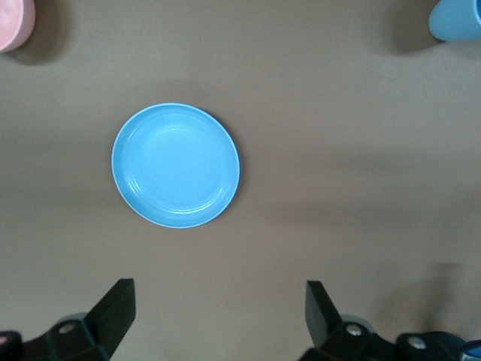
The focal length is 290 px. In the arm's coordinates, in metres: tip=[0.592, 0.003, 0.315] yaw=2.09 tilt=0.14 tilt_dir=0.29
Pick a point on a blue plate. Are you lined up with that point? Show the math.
Blue plate: pixel (174, 166)
Spot straight below the gripper: (239, 171)
Offset right in the image: about -0.104 m
Offset up in the image: about 0.005 m
Image right, in the arm's axes = (cos(yaw), sin(yaw)) = (cos(2.09), sin(2.09)) = (-0.496, 0.868)
Image up, in the arm's axes = (-sin(yaw), cos(yaw)) = (-0.868, -0.496)
Move = offset right * image right + offset up * image up = -0.104 * (-0.496, 0.868) + 0.005 * (-0.868, -0.496) = (0.047, -0.093) m
Goal = tip + move = (0.592, 0.003) + (0.047, -0.093) = (0.639, -0.090) m
Distance to move = sqrt(0.047^2 + (-0.093)^2) = 0.104 m
Lined up (within 0.02 m)? 0.104 >= 0.02, so no
